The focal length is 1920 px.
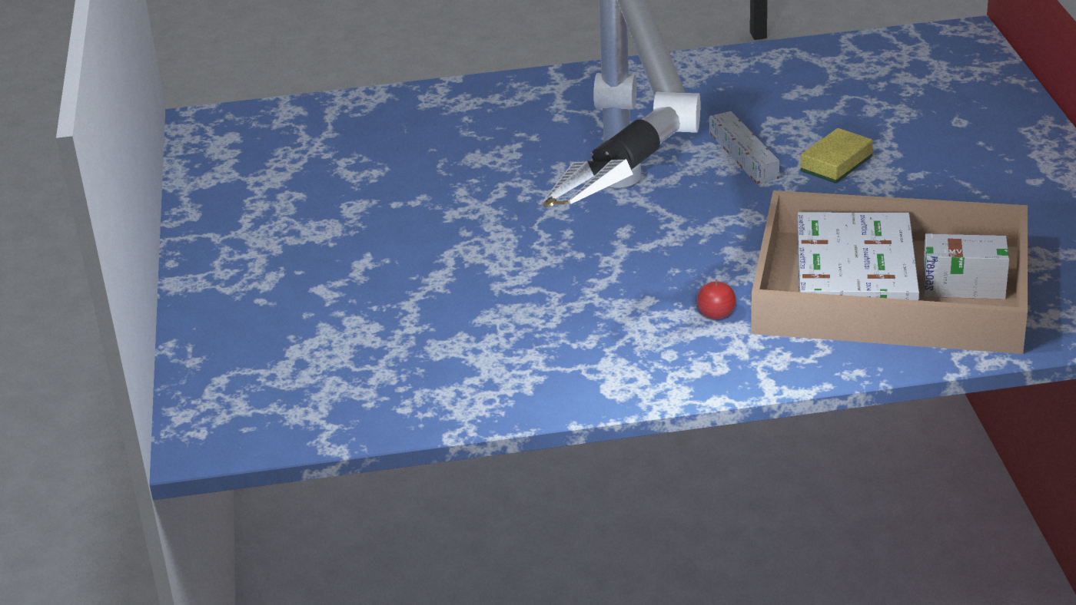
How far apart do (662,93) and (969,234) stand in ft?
1.887

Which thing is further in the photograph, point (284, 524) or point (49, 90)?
point (49, 90)

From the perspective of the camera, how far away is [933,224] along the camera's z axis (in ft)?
10.073

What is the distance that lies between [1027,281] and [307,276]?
44.41 inches

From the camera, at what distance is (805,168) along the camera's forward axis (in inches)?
129.48

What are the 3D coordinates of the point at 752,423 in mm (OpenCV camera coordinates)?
(466, 263, 4173)

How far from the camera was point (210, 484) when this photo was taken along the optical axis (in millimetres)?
2702

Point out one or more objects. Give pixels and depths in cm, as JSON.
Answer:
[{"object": "box", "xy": [965, 266], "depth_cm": 291.9}]

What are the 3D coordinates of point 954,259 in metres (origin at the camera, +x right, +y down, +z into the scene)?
(0.632, -0.065, 2.915)

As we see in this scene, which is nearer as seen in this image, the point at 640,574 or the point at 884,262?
the point at 884,262

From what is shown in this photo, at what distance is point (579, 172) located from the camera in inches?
110.37

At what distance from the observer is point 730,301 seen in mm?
2917

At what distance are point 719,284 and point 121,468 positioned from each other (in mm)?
1751

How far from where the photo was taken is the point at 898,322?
2843 millimetres

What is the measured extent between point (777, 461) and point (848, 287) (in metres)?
1.231

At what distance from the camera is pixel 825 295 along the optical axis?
2849mm

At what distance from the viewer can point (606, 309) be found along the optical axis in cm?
298.4

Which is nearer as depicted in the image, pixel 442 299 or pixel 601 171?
pixel 601 171
